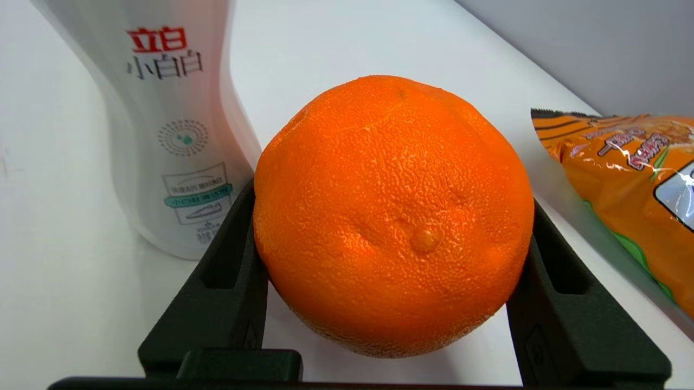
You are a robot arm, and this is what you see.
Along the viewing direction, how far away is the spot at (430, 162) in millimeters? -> approx. 75 millimeters
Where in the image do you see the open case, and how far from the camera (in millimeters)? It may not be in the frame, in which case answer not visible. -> not visible
